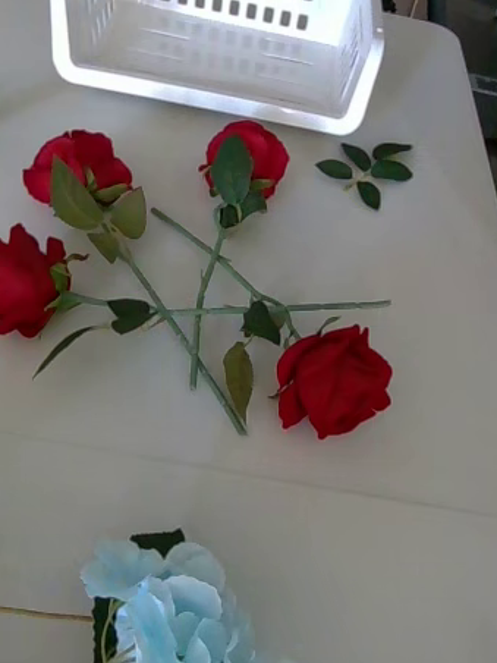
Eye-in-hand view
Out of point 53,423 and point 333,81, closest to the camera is point 53,423.
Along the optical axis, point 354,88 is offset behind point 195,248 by 0.12 m.
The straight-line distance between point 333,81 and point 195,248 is 0.38 m.
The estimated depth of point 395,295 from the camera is 0.57 m.
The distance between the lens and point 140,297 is 0.52 m.
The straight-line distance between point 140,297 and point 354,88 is 0.38 m.
